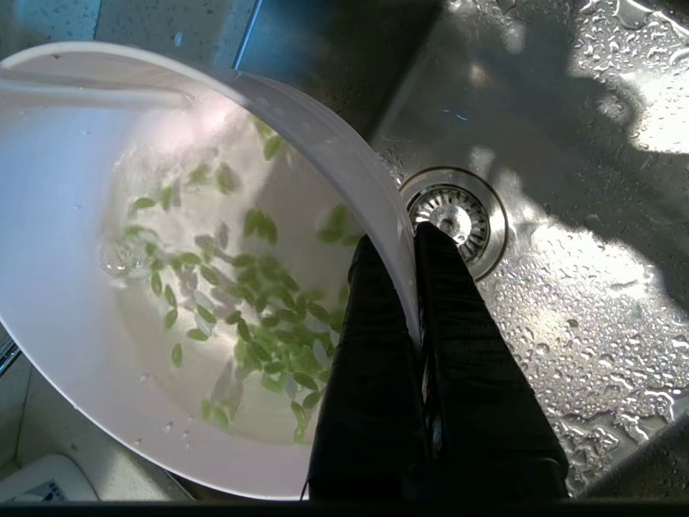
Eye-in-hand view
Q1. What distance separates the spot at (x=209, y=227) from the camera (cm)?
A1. 15.6 cm

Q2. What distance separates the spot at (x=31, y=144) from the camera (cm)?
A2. 13.7 cm

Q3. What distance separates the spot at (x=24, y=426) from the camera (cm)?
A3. 45.3 cm

